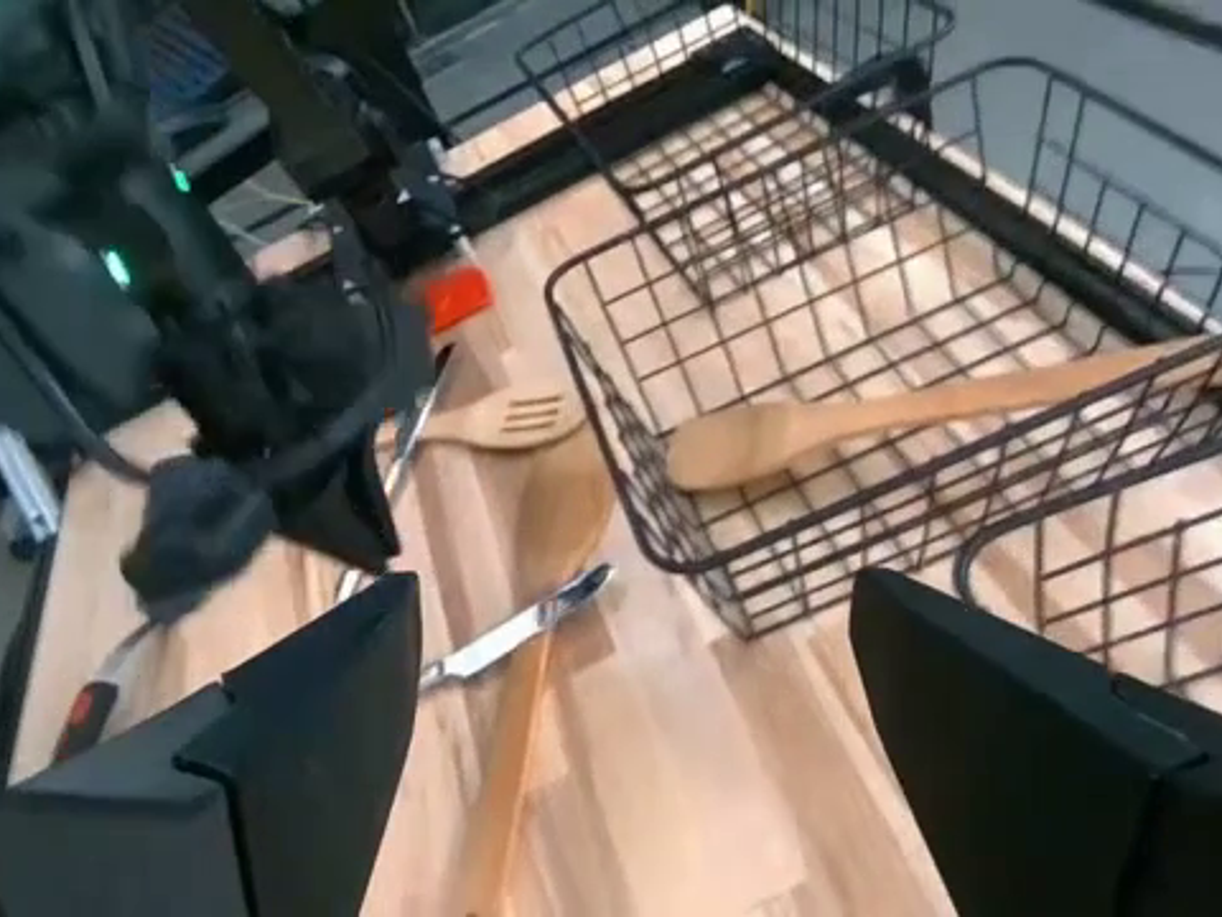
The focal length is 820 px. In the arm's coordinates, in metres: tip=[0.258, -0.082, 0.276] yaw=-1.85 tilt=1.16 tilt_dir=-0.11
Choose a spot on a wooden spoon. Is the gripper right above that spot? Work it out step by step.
Wooden spoon: at (940, 411)
Going straight down, the gripper lands: below the picture
Gap right in the picture ≈ 0.089 m
Gap up in the picture ≈ 0.228 m
Picture right, in the arm's axes = (cos(yaw), sin(yaw)) = (cos(-1.85), sin(-1.85)) = (-0.276, -0.961)
Picture up, in the arm's axes = (-sin(yaw), cos(yaw)) = (0.961, -0.276)
Move = gap right * picture right + gap up * picture up = 0.089 * (-0.276, -0.961) + 0.228 * (0.961, -0.276) = (0.195, -0.148) m
New position = tip + move = (0.258, -0.082) + (0.195, -0.148) = (0.453, -0.230) m
Length of the move = sqrt(0.195^2 + (-0.148)^2) = 0.245 m
Lined up (within 0.02 m)? 0.245 >= 0.02, so no
